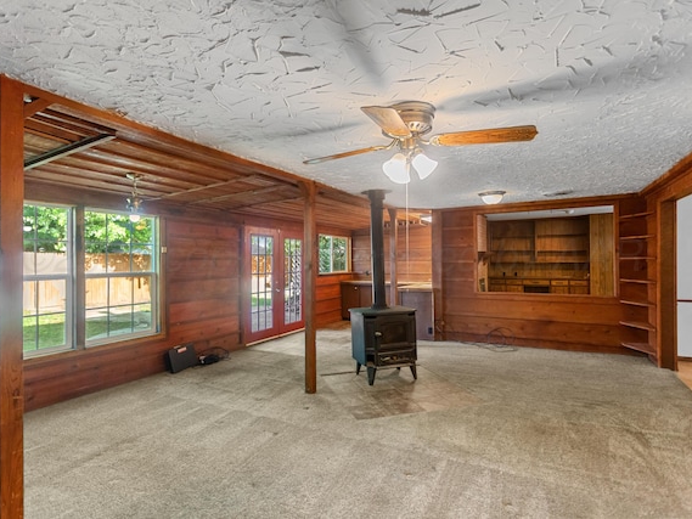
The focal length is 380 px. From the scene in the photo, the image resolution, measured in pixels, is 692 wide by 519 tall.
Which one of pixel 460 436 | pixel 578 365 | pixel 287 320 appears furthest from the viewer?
pixel 287 320

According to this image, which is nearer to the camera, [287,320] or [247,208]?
[247,208]

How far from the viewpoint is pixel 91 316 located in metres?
4.20

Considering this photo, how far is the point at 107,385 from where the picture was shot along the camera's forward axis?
4.19 m

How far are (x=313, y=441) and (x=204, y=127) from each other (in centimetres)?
240

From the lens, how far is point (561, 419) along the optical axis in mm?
3269

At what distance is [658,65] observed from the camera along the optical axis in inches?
69.5

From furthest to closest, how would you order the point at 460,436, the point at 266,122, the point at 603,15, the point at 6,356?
the point at 460,436 > the point at 266,122 > the point at 6,356 > the point at 603,15

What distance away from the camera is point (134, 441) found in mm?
2858

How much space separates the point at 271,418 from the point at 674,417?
346 centimetres

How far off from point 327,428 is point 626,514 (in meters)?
1.95

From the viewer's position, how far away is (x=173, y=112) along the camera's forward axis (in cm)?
218

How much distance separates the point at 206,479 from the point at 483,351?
178 inches

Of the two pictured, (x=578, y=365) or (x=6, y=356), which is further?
(x=578, y=365)

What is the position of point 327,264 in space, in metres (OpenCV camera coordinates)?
(-0.43, 0.11, 8.61)

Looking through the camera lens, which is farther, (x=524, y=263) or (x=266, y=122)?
(x=524, y=263)

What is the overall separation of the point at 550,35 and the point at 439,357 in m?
4.57

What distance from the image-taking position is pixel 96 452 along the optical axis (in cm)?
269

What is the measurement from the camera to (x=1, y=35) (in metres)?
1.40

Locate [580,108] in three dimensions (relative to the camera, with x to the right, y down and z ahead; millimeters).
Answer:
(1374, -886, 2266)

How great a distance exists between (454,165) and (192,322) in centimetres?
408

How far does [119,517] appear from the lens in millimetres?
2008

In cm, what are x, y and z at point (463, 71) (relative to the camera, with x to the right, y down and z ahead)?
(54, -88, 177)
